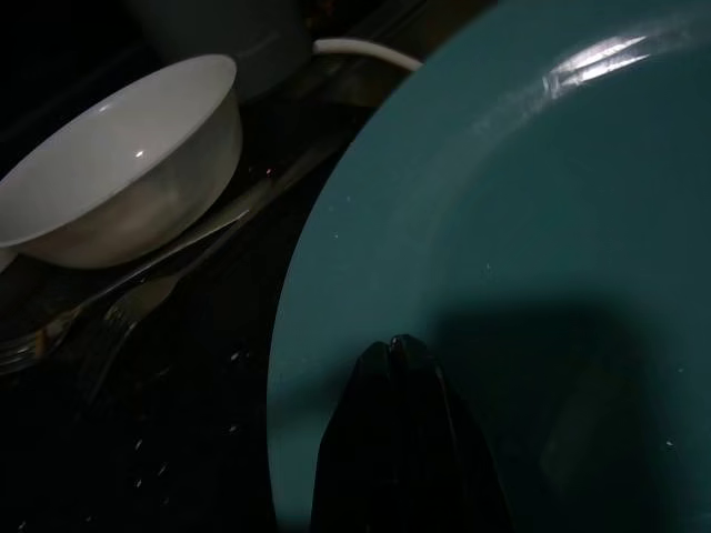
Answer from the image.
<question>distance from camera to point (174, 72)?</question>
<answer>Around 262 mm.</answer>
<question>distance from camera to point (658, 156)?</question>
<answer>Around 106 mm.</answer>
<question>distance from camera to point (138, 391)?</question>
<answer>Around 159 mm.</answer>
<question>distance from camera to point (469, 382)?</question>
<answer>Around 99 mm.</answer>
